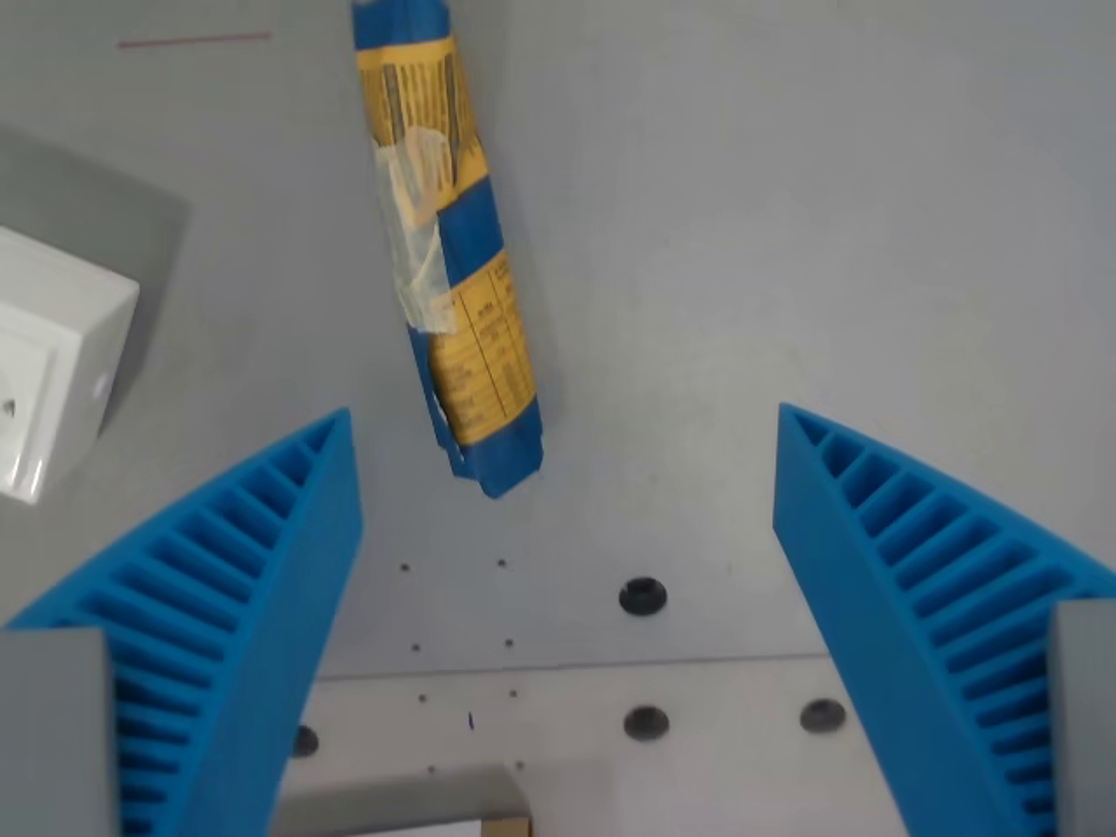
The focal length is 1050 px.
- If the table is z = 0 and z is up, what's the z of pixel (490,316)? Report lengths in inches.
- ~1.0 inches
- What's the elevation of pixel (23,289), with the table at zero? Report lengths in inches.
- ~1.3 inches
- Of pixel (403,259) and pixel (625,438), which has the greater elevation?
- pixel (403,259)
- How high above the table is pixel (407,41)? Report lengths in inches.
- ~1.4 inches
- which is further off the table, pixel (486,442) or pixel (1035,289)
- pixel (486,442)
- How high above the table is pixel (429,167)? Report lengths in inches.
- ~1.1 inches
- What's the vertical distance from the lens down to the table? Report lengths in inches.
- ~13.0 inches
